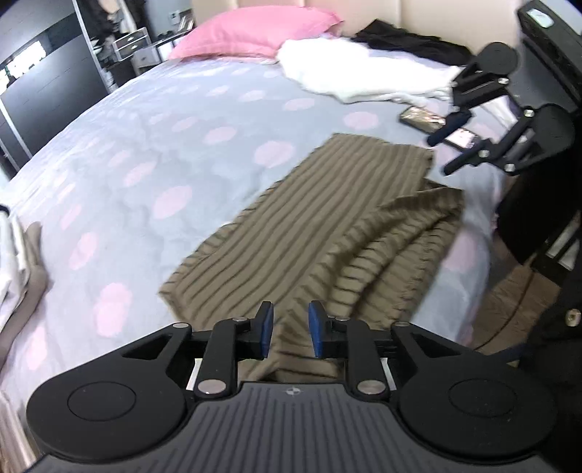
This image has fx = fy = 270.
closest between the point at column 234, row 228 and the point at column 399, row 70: The point at column 234, row 228
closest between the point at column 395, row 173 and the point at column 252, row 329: The point at column 252, row 329
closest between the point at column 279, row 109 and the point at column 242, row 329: The point at column 242, row 329
